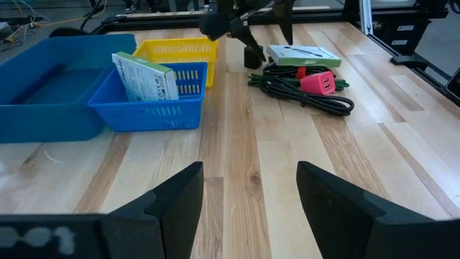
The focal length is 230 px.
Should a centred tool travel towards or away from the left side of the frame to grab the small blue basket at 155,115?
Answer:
towards
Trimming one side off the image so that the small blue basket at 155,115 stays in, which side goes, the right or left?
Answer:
right
